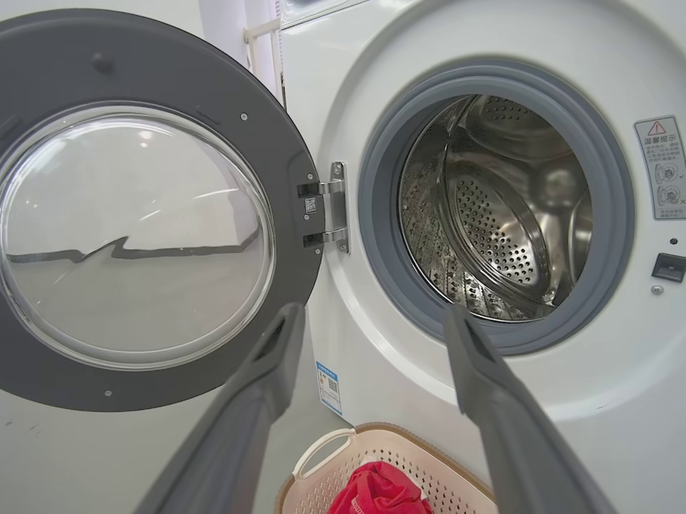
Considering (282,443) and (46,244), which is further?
(282,443)

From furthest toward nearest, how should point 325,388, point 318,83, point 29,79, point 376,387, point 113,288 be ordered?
point 325,388
point 376,387
point 318,83
point 113,288
point 29,79

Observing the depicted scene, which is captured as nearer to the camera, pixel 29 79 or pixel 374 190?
pixel 29 79

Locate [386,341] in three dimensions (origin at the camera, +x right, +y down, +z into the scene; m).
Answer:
(0.068, 0.132, 0.552)

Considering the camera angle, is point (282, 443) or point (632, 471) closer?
point (632, 471)

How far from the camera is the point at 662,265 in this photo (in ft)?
0.90

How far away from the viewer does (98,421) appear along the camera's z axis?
2.460ft

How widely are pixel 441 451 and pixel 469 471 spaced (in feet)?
0.15

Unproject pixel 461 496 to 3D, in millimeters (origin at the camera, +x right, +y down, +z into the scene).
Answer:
(157, 320, 459)

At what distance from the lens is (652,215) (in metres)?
0.27

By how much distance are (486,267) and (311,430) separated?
494 mm

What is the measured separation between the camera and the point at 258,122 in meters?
0.42

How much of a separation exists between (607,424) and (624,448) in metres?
0.03

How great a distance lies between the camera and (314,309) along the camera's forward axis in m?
0.65

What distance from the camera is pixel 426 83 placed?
1.219 ft

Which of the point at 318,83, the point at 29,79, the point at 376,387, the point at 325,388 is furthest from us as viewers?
the point at 325,388

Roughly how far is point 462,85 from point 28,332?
1.656 feet

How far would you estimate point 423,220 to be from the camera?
72.0cm

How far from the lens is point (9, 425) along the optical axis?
0.73 meters

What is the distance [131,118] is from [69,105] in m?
0.05

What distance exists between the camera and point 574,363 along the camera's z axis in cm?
35.1

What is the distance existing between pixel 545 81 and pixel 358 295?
38.1cm

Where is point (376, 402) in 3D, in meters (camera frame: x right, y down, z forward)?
(0.056, 0.248, 0.597)
